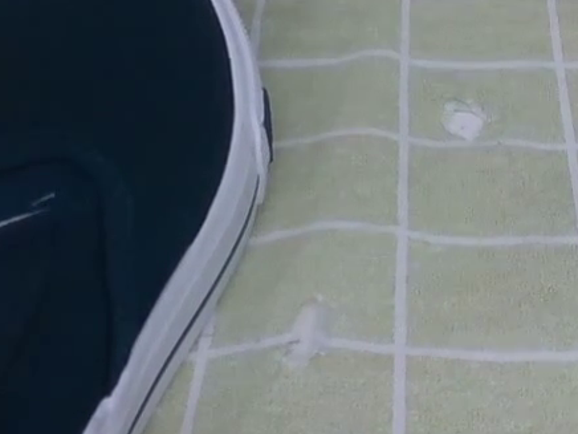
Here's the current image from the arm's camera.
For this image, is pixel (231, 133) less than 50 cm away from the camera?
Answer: yes
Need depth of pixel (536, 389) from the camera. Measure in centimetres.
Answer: approx. 27.6 cm
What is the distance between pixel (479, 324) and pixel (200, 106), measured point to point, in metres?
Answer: approx. 0.087 m
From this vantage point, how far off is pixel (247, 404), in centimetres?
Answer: approx. 28.5 cm
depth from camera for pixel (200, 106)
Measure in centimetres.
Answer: approx. 29.9 cm
